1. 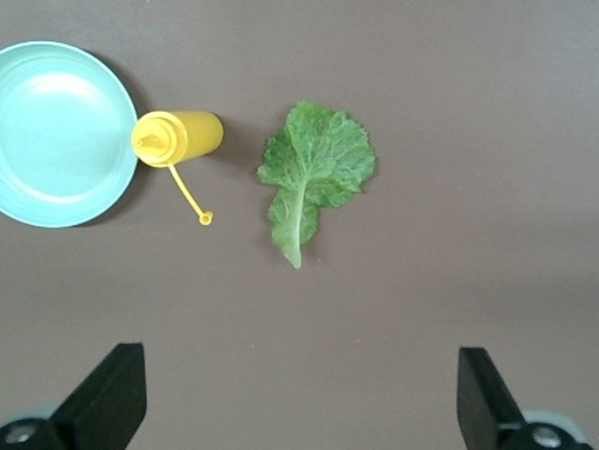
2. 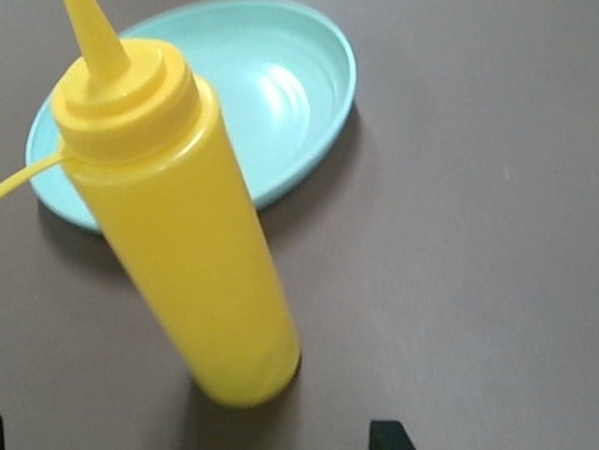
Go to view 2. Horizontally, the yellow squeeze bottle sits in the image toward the left.
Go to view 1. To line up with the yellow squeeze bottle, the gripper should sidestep left.
